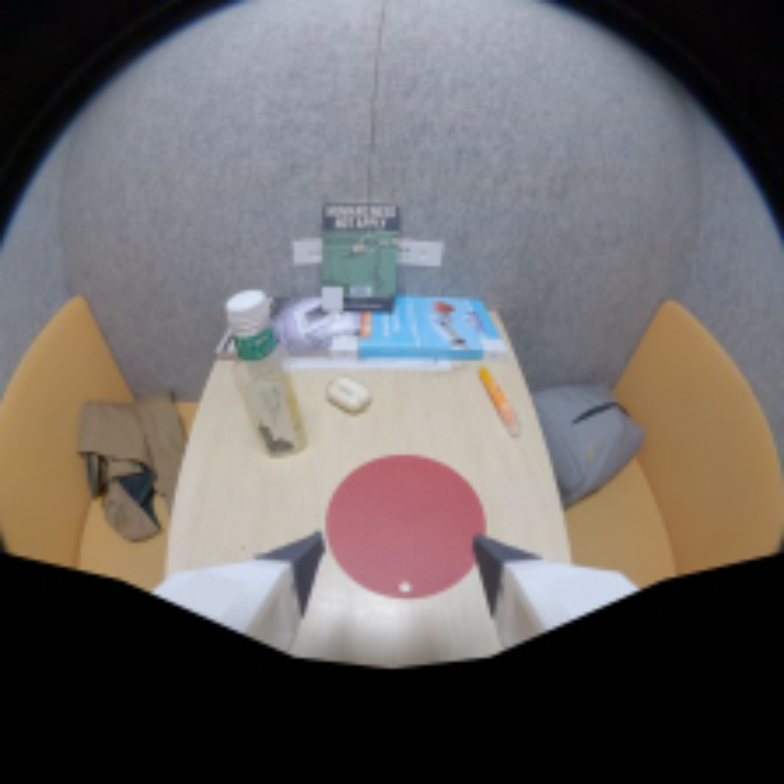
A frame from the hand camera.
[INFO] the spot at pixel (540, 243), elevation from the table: 7.1 inches
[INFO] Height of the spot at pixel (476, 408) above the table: 0.0 inches
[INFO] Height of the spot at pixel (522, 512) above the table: 0.0 inches
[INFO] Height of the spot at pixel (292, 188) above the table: 10.2 inches
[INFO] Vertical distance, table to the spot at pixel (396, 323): 1.0 inches
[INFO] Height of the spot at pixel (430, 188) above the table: 10.2 inches
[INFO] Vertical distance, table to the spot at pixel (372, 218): 7.7 inches
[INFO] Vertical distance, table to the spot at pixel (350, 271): 4.0 inches
